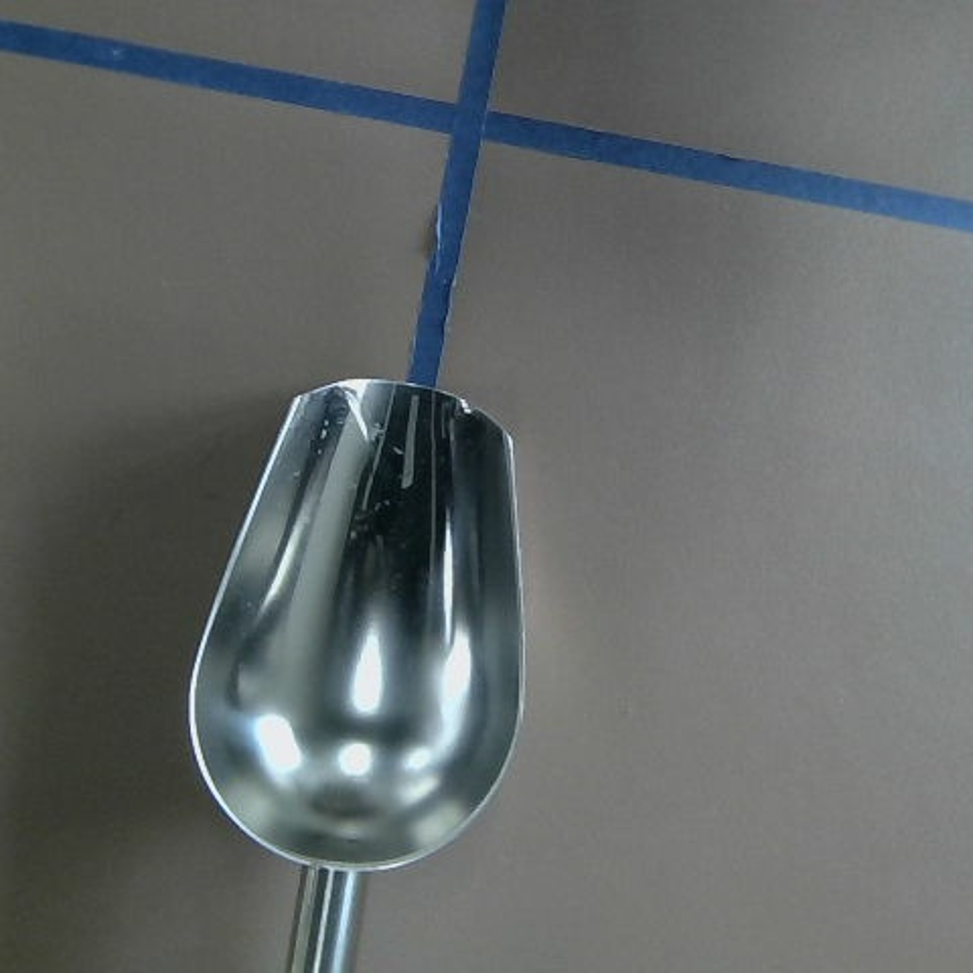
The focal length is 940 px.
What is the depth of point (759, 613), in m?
0.324
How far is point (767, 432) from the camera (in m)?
0.322
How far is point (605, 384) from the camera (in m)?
0.320
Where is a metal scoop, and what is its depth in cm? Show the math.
Location: (359, 647)
Endpoints: (193, 676), (521, 676)
Span in the image = 521 - 193 = 328 px
Physical span ≈ 9.9 cm
Depth = focal length * physical span / span in the image = 940 * 9.9 / 328 = 28.4 cm
